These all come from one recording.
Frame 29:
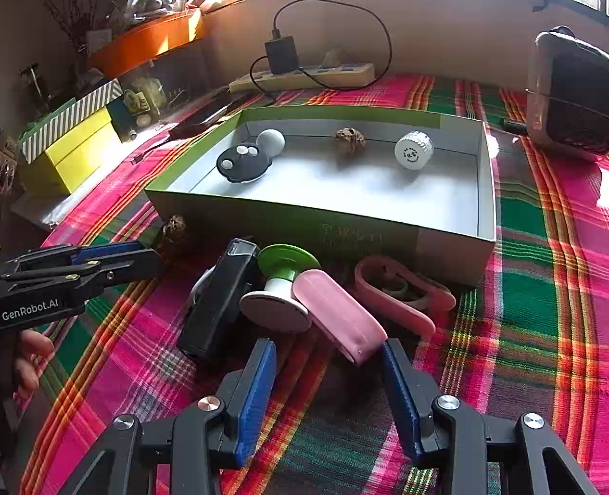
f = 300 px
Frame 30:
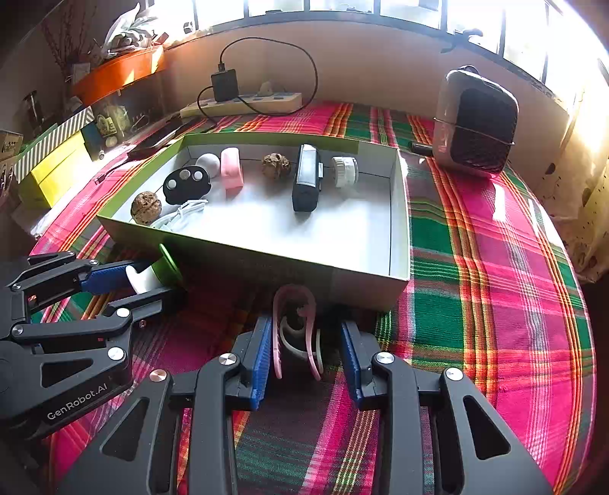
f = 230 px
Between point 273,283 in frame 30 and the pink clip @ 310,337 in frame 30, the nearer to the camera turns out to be the pink clip @ 310,337 in frame 30.
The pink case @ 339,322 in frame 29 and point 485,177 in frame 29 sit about 14 centimeters from each other.
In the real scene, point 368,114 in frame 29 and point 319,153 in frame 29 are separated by 6 centimeters, point to point.
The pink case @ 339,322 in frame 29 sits 12 centimeters from the camera.
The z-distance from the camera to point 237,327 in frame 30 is 13 centimeters.
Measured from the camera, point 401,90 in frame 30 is 36 centimeters away.
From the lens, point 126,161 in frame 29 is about 39 centimeters away.
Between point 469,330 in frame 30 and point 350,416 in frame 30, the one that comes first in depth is point 350,416 in frame 30.
